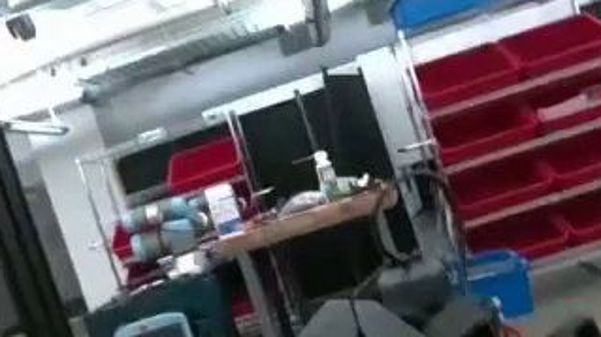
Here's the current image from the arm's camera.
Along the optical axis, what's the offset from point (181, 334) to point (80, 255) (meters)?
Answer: 2.12
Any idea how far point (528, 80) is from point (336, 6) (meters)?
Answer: 1.59
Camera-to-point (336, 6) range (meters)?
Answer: 4.36
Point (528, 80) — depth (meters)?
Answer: 3.29
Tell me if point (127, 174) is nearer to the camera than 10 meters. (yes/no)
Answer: yes
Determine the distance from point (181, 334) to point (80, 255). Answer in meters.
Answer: 2.43
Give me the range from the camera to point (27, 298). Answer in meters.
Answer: 0.59
